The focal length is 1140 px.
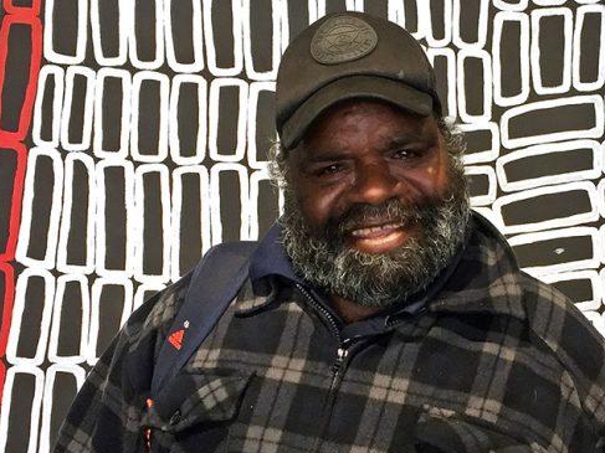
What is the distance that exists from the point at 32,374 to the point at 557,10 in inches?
35.2

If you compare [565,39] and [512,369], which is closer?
[512,369]

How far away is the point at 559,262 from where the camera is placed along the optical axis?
62.7 inches

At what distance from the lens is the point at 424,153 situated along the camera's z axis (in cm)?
123

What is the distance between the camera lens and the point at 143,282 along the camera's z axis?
1.61 m

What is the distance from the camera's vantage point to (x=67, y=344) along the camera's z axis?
163 centimetres

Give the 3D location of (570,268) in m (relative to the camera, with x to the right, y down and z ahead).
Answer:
(0.38, 0.06, 1.59)

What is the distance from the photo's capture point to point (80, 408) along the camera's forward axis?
1.39m

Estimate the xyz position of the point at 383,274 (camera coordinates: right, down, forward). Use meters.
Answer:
(0.08, 0.05, 1.18)

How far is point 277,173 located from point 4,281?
1.61ft

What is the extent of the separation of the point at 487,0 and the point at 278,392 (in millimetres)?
680

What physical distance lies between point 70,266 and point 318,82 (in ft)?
1.86

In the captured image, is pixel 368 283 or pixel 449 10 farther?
pixel 449 10

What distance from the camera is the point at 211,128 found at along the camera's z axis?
160 cm

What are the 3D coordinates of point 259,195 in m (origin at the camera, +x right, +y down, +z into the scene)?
(-0.06, -0.04, 1.61)

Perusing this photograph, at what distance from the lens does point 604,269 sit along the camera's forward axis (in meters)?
1.59

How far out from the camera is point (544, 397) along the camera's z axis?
1.18m

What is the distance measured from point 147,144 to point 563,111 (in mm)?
583

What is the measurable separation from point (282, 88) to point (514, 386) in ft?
1.35

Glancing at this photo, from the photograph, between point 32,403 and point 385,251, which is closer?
point 385,251

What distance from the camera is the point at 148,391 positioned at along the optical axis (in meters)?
1.33
